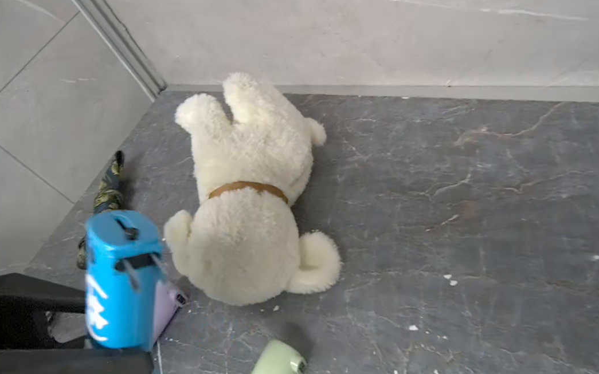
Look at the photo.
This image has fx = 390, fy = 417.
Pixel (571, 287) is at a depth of 30 centimetres.
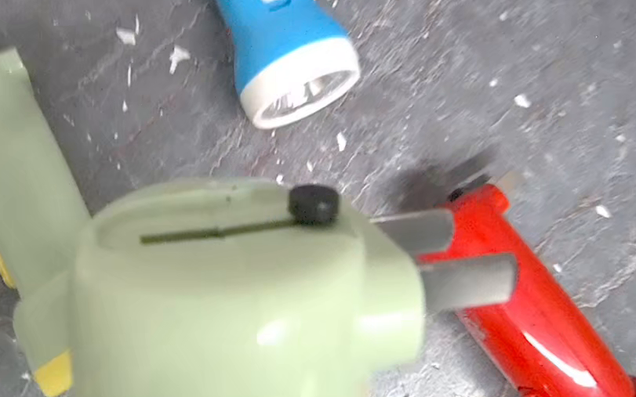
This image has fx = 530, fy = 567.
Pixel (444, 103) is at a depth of 25 centimetres.
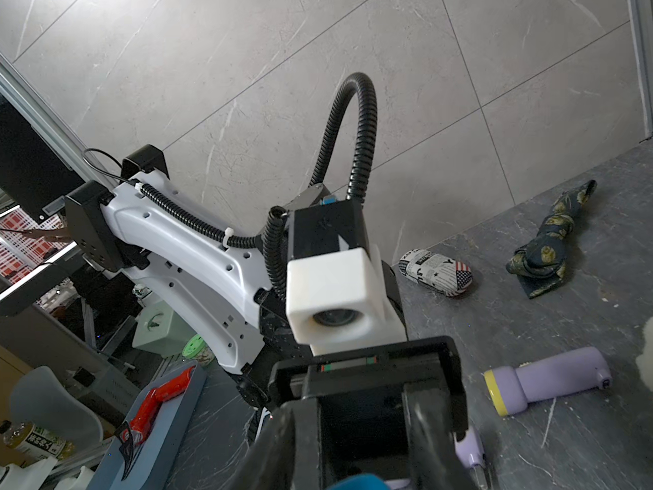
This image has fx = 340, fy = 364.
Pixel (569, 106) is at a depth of 60 centimetres.
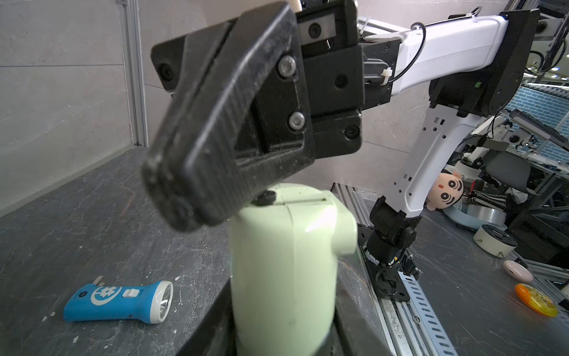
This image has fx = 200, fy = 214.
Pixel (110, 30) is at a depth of 53 centimetres.
